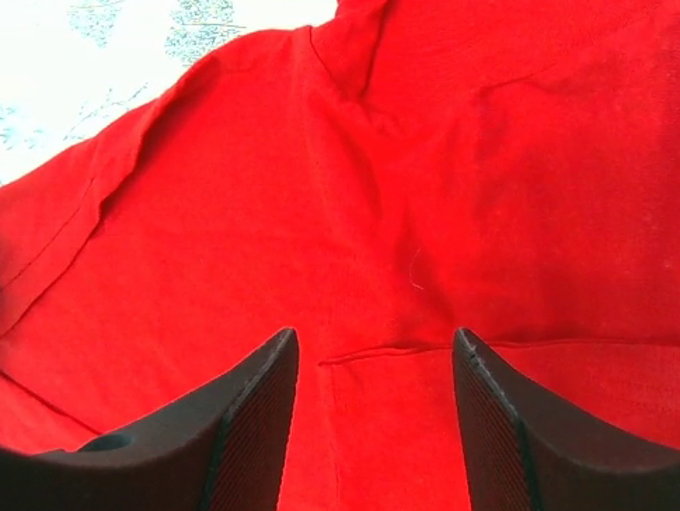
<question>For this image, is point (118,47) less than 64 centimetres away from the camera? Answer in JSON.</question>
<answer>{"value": true}</answer>
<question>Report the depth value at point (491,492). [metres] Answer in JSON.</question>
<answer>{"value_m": 0.094}</answer>
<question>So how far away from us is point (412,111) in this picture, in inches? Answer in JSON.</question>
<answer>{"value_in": 9.3}</answer>
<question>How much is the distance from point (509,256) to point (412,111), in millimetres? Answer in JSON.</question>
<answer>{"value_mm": 75}</answer>
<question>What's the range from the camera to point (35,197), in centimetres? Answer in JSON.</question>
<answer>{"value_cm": 40.1}</answer>
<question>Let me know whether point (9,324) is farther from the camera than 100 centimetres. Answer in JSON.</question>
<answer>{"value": false}</answer>
